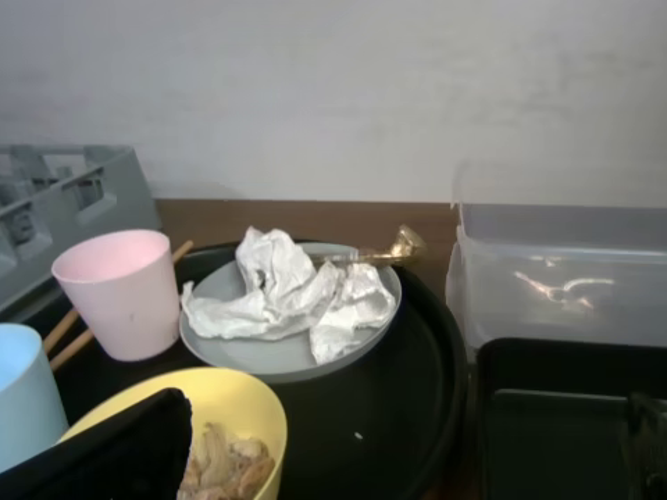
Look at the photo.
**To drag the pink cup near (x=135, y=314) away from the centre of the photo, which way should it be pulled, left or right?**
left

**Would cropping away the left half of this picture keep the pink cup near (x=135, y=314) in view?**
no

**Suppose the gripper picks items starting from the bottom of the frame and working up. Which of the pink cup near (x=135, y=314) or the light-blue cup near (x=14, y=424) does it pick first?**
the light-blue cup

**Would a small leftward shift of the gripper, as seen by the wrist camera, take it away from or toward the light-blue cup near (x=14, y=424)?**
toward

